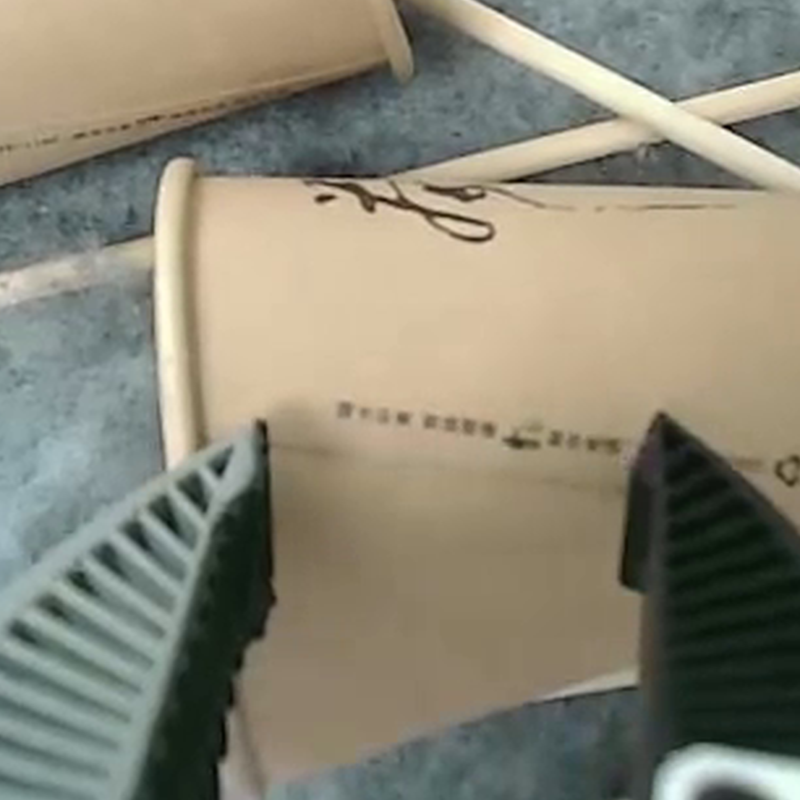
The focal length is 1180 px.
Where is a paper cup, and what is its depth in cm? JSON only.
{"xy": [579, 396], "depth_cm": 13.7}
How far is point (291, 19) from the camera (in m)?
0.157
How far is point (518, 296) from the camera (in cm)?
14.0
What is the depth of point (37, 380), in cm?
18.1
